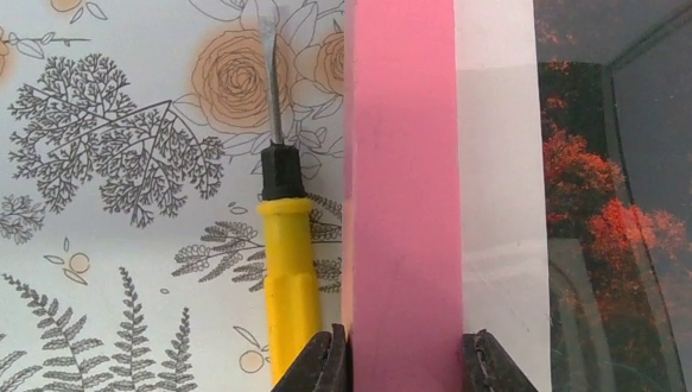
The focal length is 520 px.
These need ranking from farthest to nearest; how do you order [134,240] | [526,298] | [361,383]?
[134,240]
[526,298]
[361,383]

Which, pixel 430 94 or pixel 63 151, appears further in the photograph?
pixel 63 151

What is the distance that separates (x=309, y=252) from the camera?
18.1 centimetres

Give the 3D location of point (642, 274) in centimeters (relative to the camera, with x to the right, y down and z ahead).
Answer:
(10.4, 2.8, 17.2)

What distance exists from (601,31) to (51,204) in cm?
21.3

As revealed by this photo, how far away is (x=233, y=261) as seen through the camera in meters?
0.19

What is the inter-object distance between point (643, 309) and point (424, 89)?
0.446ft

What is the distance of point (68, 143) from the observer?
7.95 inches

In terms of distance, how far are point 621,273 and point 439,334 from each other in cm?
11.9

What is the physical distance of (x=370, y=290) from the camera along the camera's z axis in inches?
3.41

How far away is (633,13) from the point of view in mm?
176

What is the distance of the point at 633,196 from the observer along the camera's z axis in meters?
0.17

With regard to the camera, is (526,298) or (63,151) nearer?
(526,298)

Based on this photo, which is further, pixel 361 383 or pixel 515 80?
pixel 515 80

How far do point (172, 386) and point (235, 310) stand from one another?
0.113ft

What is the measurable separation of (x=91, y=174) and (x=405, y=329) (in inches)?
6.21

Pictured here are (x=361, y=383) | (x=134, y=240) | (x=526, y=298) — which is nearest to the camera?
(x=361, y=383)

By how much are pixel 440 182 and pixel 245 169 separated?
12.1 centimetres

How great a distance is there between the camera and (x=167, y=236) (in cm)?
19.6

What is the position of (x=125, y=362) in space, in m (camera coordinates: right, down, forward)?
(-0.079, 0.060, 0.195)

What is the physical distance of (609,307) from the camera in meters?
0.17

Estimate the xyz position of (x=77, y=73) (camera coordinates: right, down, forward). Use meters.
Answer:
(-0.102, -0.047, 0.203)

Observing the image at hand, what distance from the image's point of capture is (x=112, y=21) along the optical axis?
204 millimetres
